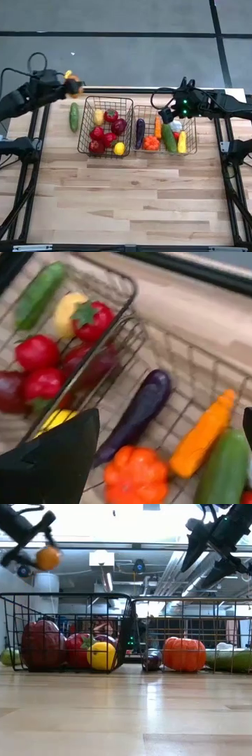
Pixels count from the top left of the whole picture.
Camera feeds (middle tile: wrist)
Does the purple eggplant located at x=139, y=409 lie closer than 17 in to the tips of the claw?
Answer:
yes
